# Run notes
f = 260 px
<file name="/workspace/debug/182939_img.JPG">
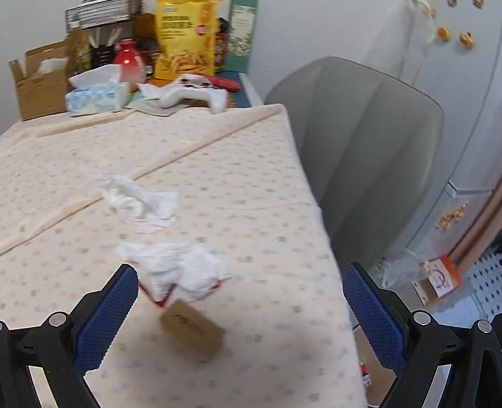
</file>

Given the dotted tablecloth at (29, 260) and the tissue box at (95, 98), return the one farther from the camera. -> The tissue box
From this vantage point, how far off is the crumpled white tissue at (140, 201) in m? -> ~0.272 metres
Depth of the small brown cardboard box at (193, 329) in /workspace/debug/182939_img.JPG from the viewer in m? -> ~0.173 metres
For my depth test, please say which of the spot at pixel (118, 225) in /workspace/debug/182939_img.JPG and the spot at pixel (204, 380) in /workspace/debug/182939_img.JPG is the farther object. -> The spot at pixel (118, 225) in /workspace/debug/182939_img.JPG
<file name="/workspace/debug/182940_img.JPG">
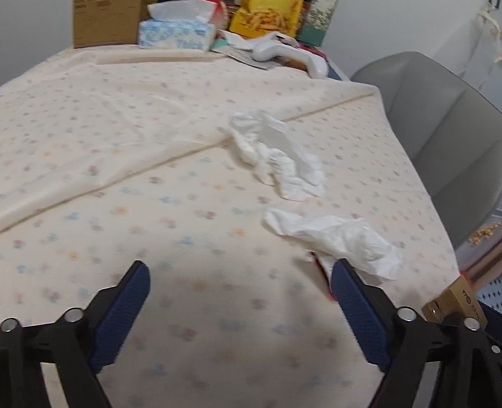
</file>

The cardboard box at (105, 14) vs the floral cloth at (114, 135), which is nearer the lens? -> The floral cloth
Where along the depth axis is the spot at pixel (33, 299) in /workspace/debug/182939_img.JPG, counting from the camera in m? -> ~0.179 metres
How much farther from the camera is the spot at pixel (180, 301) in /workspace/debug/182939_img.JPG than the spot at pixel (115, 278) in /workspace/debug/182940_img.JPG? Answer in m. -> 0.048 metres
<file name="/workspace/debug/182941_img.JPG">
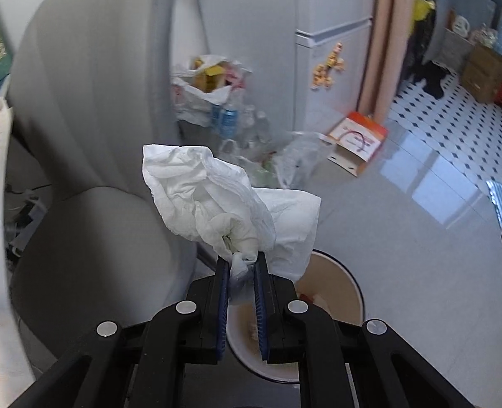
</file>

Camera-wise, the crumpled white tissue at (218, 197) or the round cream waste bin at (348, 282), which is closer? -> The crumpled white tissue
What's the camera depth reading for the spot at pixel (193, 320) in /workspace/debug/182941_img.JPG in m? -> ~0.073 metres
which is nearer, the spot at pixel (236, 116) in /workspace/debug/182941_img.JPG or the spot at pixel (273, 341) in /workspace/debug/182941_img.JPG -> The spot at pixel (273, 341) in /workspace/debug/182941_img.JPG
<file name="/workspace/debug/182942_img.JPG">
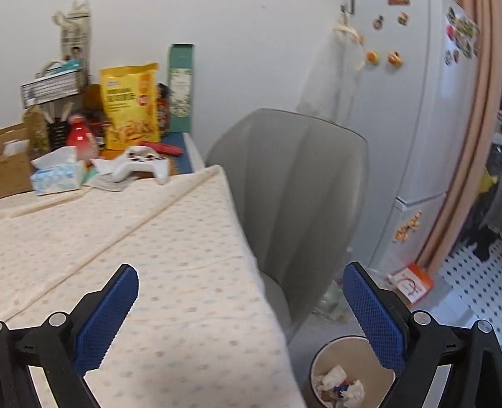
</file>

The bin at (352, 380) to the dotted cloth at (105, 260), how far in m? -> ~0.808 metres
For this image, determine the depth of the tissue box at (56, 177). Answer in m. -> ~0.497 metres
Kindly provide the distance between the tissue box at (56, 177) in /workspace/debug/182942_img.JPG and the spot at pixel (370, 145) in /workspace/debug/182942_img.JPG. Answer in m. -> ~1.171 metres
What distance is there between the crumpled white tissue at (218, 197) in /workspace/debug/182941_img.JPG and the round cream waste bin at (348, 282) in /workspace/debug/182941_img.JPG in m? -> ~0.401 metres
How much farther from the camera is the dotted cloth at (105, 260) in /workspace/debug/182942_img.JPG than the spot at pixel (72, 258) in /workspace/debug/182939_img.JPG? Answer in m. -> 0.145 metres
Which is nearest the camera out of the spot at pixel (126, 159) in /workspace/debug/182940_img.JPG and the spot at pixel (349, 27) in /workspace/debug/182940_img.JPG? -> The spot at pixel (126, 159) in /workspace/debug/182940_img.JPG
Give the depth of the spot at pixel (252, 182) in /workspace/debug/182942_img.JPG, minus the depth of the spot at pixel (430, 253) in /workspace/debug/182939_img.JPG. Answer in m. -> -0.304 metres
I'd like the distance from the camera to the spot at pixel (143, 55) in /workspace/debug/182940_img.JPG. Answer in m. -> ~0.351 metres
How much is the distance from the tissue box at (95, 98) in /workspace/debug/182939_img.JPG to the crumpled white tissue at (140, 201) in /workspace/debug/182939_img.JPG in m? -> ~0.363 metres
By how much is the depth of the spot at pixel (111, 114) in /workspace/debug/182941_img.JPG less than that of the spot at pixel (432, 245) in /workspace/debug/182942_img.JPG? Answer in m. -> 0.852 metres
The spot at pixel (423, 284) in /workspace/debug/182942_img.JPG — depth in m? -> ~1.152 metres
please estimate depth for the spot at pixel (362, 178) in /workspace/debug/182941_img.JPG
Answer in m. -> ~1.053 metres
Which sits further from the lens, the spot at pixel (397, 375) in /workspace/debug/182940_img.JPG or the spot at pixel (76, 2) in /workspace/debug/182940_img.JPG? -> The spot at pixel (76, 2) in /workspace/debug/182940_img.JPG
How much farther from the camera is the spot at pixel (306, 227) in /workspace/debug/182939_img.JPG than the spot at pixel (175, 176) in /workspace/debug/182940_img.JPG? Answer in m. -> 0.107 metres
